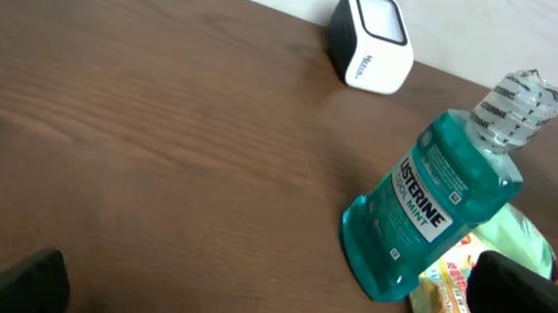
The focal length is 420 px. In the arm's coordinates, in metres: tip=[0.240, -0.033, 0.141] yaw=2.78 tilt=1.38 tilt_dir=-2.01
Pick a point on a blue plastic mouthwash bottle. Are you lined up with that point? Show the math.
Blue plastic mouthwash bottle: pixel (453, 179)
Spot straight below the gripper: below the picture
Error right in the picture ≈ 0.134 m
Error up in the picture ≈ 0.119 m
Picture right, in the arm's axes = (cos(yaw), sin(yaw)) = (cos(2.78), sin(2.78)) = (-0.935, 0.354)
Picture up, in the arm's axes = (-sin(yaw), cos(yaw)) = (-0.354, -0.935)
Move = error right × picture right + error up × picture up = 0.134 × (-0.935, 0.354) + 0.119 × (-0.354, -0.935) = (-0.167, -0.064) m
Goal = tip + move = (0.240, -0.033) + (-0.167, -0.064) = (0.073, -0.097) m
Length of the move = √((-0.167)² + (-0.064)²) = 0.179 m
Lined up (within 0.02 m)? 0.179 ≥ 0.02, so no
